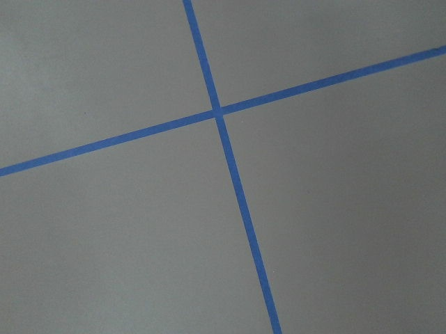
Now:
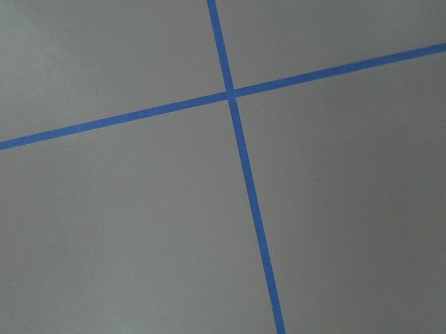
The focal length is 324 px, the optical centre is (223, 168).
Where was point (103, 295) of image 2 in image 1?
[103, 316]
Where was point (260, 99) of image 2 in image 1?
[247, 115]
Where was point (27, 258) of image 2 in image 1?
[27, 283]
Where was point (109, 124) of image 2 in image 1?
[100, 147]
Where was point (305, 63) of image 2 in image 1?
[289, 78]
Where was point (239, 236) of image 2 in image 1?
[233, 252]
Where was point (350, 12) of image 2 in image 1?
[331, 25]
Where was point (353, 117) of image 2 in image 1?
[339, 128]
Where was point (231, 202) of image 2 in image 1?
[223, 218]
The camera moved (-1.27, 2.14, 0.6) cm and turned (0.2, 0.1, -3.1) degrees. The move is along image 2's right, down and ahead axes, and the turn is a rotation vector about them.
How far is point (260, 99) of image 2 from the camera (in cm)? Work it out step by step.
Same point in image 1: (247, 115)
Lens distortion: small
Without the rotation = (247, 115) rotated by (-0.2, -0.1, 3.1) degrees = (249, 118)
Shift in y = 118 - 99 = 19 px
Pixels from centre = 118 - 168 = -50 px
Depth = (focal length · move down - pixels from centre · move ahead) / shift = (324 · 2.14 - (-50) · 0.6) / 19 = (693.36 - (-30)) / 19 = 723.36 / 19 = 38.1 cm
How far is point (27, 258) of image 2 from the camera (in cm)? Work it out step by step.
Same point in image 1: (27, 283)
Lens distortion: small
Without the rotation = (27, 283) rotated by (-0.2, -0.1, 3.1) degrees = (20, 274)
Shift in y = 274 - 258 = 16 px
Pixels from centre = 274 - 168 = 106 px
Depth = (focal length · move down - pixels from centre · move ahead) / shift = (324 · 2.14 - 106 · 0.6) / 16 = (693.36 - 63.6) / 16 = 629.76 / 16 = 39.4 cm
